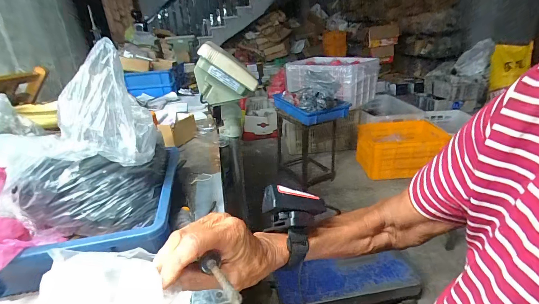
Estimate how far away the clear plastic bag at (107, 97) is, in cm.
40.4
